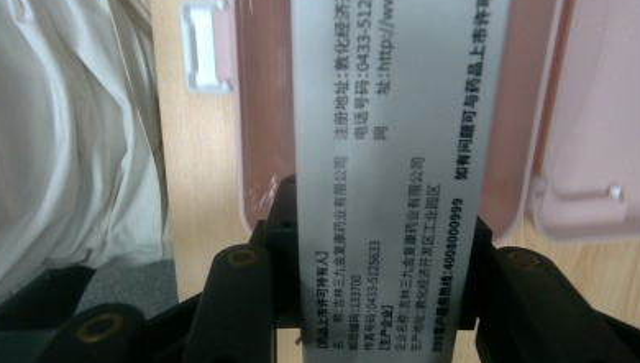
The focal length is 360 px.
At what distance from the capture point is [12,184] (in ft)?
0.97

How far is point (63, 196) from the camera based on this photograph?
31.5cm

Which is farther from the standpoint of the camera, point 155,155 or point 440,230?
point 155,155

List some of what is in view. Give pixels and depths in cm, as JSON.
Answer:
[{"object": "carton", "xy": [397, 153], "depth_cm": 6.3}]

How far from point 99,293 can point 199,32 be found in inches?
46.10

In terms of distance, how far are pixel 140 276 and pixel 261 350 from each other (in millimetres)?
1183

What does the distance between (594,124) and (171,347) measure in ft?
0.95

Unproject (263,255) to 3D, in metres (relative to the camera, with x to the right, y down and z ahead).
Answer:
(-0.012, 0.016, 0.076)

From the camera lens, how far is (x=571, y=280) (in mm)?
357

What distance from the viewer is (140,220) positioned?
1.238 ft

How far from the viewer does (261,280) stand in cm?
6.9

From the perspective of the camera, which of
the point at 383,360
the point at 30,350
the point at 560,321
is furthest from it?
the point at 30,350

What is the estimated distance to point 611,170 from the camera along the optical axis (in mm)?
248

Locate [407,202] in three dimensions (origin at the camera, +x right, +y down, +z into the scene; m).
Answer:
(0.016, 0.004, 0.066)

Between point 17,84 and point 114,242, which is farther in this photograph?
point 114,242

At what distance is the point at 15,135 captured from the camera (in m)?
0.29

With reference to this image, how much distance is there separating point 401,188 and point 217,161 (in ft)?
0.90

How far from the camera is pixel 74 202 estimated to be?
1.084 ft
